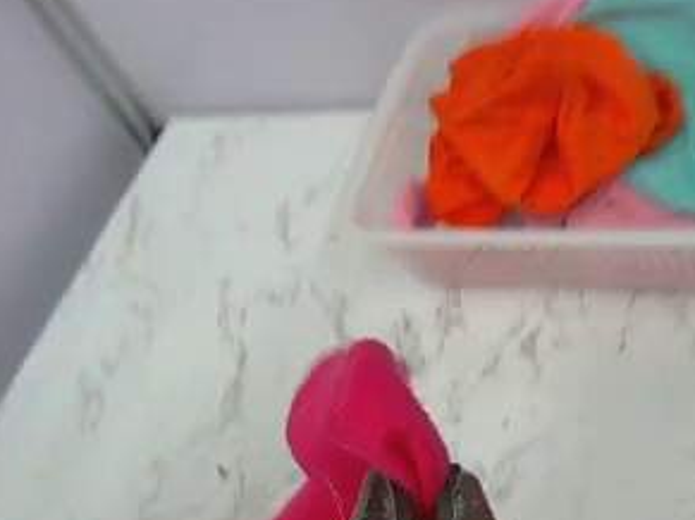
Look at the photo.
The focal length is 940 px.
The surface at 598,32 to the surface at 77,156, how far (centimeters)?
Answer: 60.7
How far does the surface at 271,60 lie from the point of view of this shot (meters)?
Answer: 1.002
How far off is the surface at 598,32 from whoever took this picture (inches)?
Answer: 29.0
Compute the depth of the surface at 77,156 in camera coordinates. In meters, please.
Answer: 1.085
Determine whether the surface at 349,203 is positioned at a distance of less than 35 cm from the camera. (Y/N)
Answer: N
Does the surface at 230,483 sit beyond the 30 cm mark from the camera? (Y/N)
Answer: Y
